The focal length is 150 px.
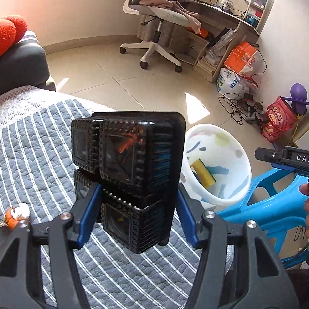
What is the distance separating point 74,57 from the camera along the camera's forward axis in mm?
913

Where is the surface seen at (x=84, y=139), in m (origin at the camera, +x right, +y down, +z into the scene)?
(-0.054, -0.011, 0.108)

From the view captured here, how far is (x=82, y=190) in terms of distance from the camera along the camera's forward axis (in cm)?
11.6

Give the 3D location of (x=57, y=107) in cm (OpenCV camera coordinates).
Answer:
(-21.6, -10.5, 27.6)

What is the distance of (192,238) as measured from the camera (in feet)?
0.228

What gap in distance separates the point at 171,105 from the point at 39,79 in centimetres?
70.5

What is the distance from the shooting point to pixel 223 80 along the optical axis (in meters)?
1.132

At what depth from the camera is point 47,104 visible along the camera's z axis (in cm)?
27.2

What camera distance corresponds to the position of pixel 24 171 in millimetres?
195

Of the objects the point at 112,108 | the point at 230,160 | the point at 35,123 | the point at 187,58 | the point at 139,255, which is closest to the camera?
the point at 139,255

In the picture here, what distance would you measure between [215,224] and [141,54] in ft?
4.853

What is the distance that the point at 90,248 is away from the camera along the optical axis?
7.03 inches

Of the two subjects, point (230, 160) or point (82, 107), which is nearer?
point (82, 107)

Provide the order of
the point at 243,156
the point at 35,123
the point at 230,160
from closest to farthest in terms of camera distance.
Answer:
the point at 35,123, the point at 243,156, the point at 230,160

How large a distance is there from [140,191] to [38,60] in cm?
46.4

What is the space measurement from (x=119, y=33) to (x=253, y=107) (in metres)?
1.514

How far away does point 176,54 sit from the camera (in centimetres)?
140.3

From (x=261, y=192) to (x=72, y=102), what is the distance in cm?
100.5

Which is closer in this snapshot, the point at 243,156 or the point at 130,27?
the point at 243,156

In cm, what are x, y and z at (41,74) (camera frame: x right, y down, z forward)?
(-33.2, -24.1, 31.3)

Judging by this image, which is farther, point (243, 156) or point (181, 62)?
point (181, 62)

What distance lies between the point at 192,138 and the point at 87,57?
1.141 meters

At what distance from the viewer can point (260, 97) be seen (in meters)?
1.099
